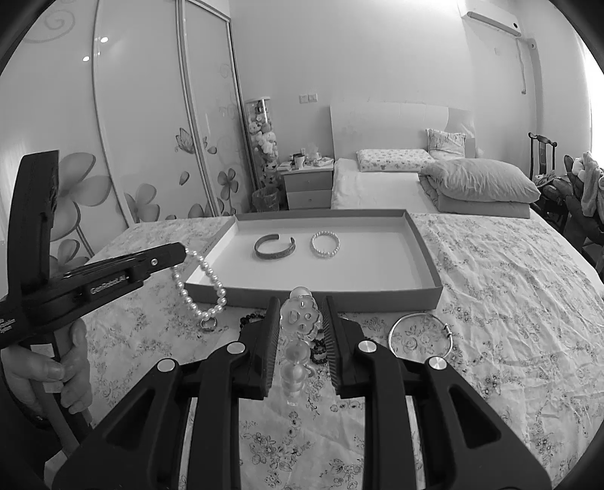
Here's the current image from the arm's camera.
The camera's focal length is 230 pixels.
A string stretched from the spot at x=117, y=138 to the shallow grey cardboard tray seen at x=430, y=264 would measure 1310 mm.
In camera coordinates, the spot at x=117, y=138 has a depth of 785 mm.
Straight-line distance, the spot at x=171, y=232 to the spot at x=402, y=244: 501 mm.
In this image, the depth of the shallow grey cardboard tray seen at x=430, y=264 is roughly 253 mm.
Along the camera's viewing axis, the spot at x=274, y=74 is 1821 mm out.
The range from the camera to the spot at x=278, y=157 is 2256 mm.
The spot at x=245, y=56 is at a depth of 1726 mm.
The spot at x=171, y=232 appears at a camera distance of 504 mm.
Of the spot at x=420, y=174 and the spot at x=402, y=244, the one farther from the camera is the spot at x=420, y=174.
